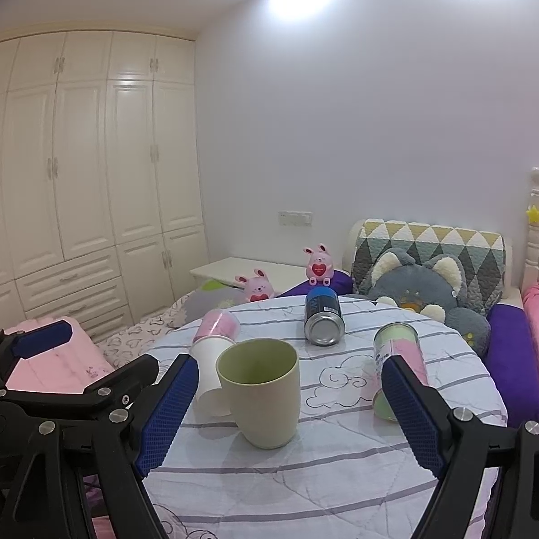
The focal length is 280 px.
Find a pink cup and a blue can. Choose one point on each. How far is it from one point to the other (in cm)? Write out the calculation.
Pink cup: at (217, 322), depth ≈ 43.3 cm
Blue can: at (325, 328), depth ≈ 43.7 cm
Difference in the image plane ≈ 17.2 cm
Depth difference = 43.7 − 43.3 = 0.4 cm
Distance = √(difference in the image plane² + depth difference²) = √(17.2² + 0.4²) = 17.2 cm
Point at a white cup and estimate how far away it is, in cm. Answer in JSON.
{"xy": [257, 371], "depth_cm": 29.1}
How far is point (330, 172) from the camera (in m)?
1.382
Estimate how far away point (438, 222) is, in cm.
111.5
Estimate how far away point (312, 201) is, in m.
1.515
